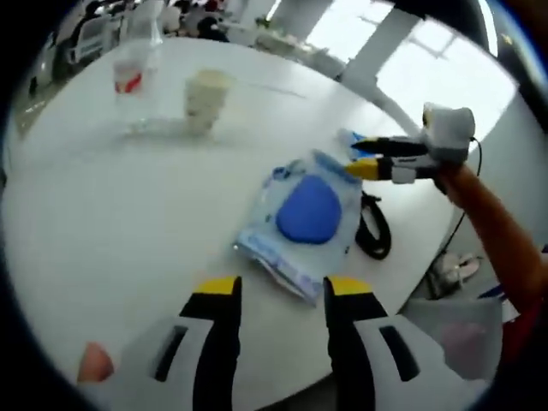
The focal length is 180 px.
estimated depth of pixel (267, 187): 22.1 cm
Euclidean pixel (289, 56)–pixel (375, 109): 200.5 cm
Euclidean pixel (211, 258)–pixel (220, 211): 5.1 cm
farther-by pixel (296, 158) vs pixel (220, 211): 10.7 cm
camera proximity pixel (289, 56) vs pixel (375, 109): pixel (375, 109)
